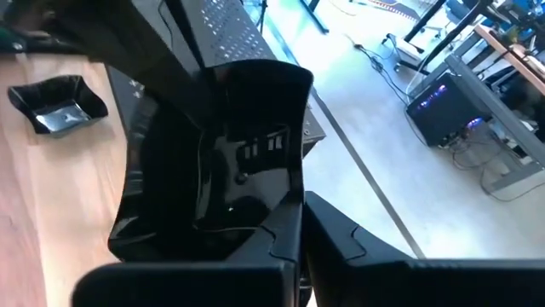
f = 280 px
Could you figure out which of the point at (278, 145) and the point at (39, 193) is farther away?
the point at (39, 193)
Estimate the true distance between the glossy hollow near (231, 162) and the point at (64, 159). (in centimetres)
around 33.4 cm
Estimate depth: the glossy hollow near (231, 162). (in centimetres)
around 13.5 cm
depth of the point at (98, 223)
(in centimetres)
around 32.9 cm
